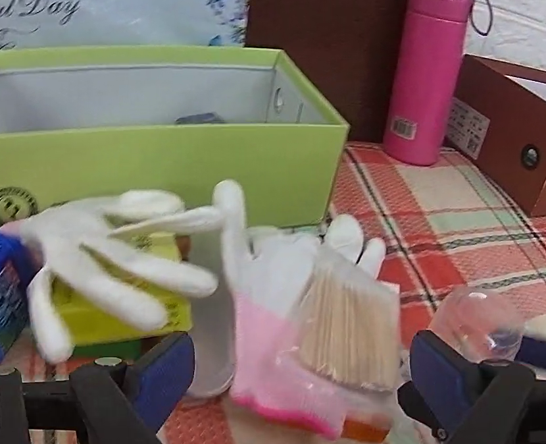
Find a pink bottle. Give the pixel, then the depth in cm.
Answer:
(431,68), 44.0 cm

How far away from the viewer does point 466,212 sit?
16.81 inches

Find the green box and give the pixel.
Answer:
[138, 150]

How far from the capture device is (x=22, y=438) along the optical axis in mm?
69

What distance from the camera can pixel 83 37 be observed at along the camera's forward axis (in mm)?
393

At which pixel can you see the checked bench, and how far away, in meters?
(539, 249), 0.402 meters

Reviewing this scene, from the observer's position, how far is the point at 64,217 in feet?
0.77

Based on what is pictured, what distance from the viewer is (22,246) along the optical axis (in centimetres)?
24.2

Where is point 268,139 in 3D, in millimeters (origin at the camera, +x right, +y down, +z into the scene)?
(-3, -53, 316)

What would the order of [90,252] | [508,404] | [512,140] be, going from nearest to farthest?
[508,404] < [90,252] < [512,140]

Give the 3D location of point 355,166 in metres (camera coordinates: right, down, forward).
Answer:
(0.078, -0.053, 0.458)

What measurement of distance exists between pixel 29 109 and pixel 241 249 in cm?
27.6

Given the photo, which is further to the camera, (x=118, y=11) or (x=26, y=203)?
(x=118, y=11)

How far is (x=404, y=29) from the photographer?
1.461ft

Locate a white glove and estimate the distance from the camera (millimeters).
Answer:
[99, 246], 219 millimeters

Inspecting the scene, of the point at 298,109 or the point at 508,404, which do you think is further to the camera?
the point at 298,109

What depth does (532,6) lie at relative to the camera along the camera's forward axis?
1.672ft

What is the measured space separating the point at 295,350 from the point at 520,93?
366 mm

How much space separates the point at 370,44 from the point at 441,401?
42.8cm

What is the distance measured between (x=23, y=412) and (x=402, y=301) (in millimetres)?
289

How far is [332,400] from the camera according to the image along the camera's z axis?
0.22 metres
